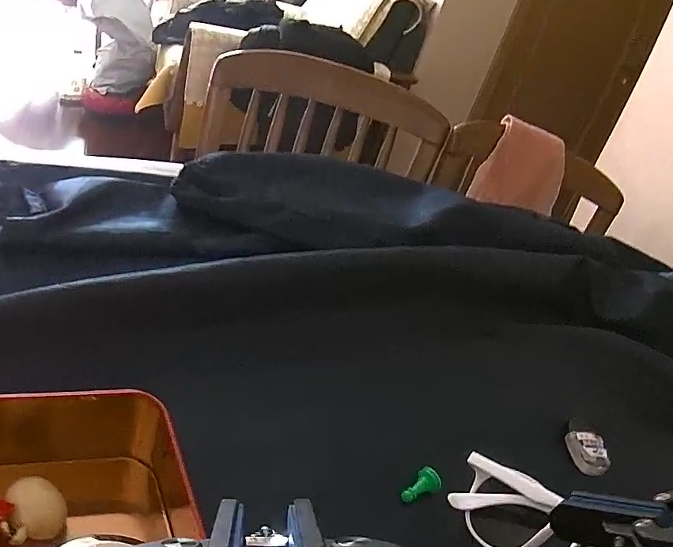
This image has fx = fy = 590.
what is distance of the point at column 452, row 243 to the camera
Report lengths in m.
Roughly 0.550 metres
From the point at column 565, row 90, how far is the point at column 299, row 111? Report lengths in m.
Roughly 1.777 metres
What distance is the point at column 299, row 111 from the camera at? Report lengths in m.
Roughly 1.124 metres
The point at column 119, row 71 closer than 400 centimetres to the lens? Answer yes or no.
Yes
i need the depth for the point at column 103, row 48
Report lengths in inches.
Roughly 91.7 inches
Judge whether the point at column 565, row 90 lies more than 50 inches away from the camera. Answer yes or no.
Yes
